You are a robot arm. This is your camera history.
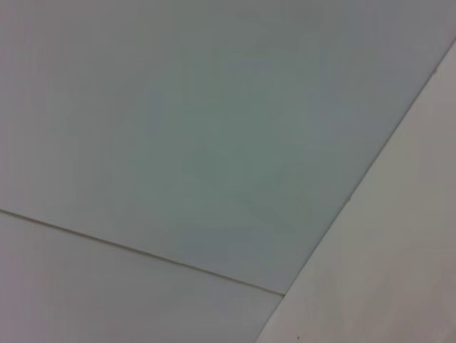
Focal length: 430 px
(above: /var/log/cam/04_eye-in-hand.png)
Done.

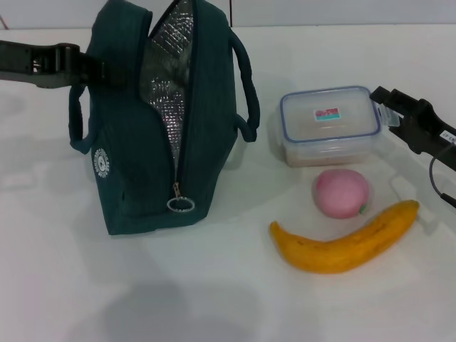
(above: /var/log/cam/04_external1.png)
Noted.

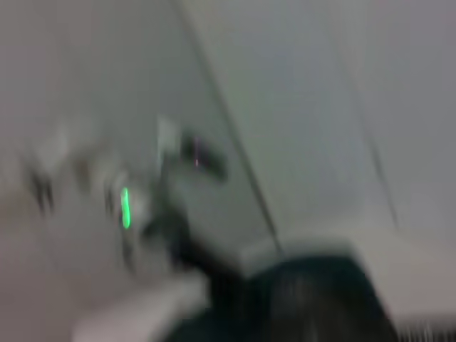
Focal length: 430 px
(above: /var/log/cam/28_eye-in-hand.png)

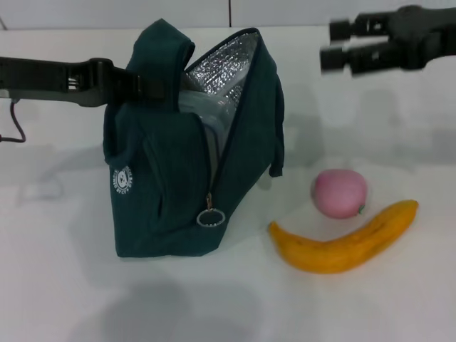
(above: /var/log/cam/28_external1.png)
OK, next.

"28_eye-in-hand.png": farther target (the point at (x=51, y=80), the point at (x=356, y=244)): point at (x=51, y=80)
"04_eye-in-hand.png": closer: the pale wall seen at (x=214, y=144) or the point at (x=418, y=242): point at (x=418, y=242)
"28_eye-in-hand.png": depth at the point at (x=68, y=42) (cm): 119.1
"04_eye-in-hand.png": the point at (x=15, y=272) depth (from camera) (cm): 45.8
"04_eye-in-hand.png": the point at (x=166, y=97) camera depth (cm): 36.3
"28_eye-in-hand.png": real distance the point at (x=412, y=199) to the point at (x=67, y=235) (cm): 107.0
